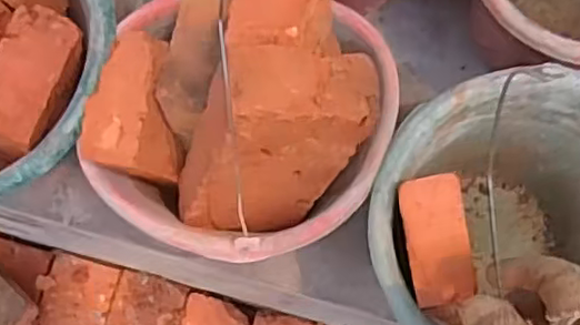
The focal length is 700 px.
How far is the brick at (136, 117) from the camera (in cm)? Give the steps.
Opposite edges: (137, 31), (138, 179)
Actual span ≈ 12.0 cm
Span in the image = √((138 - 137)² + (179 - 31)²) = 148 px
Depth = focal length · actual span / span in the image = 700 · 12.0 / 148 = 56.8 cm
